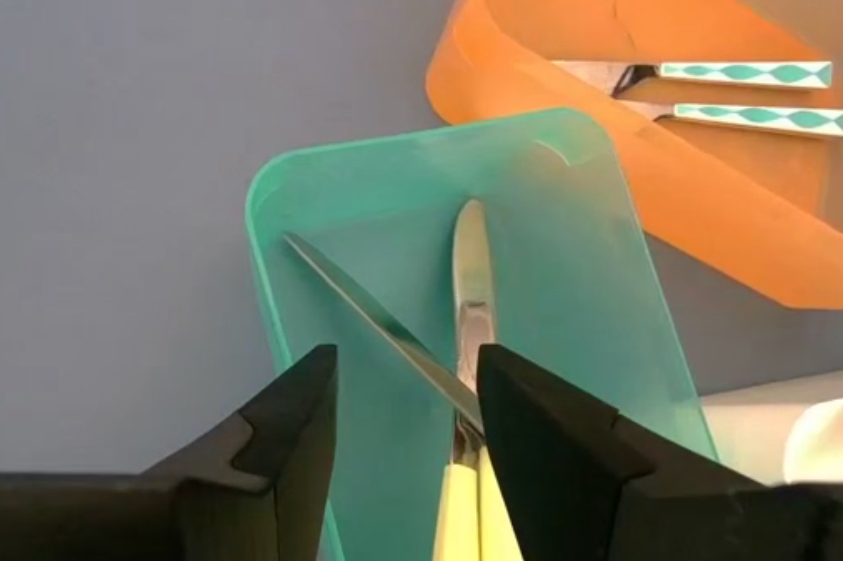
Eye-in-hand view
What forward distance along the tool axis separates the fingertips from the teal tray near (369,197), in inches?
4.1 inches

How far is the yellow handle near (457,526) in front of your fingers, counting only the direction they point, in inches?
1.3 inches

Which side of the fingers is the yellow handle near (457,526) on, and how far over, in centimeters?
right by 2.1 centimeters

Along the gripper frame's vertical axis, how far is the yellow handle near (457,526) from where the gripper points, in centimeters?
down by 7.5 centimeters

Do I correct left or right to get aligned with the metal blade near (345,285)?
left

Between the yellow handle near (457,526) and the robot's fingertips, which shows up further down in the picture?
the yellow handle near (457,526)

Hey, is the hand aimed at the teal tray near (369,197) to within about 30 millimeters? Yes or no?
yes

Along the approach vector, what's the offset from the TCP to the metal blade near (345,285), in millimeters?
94 millimeters

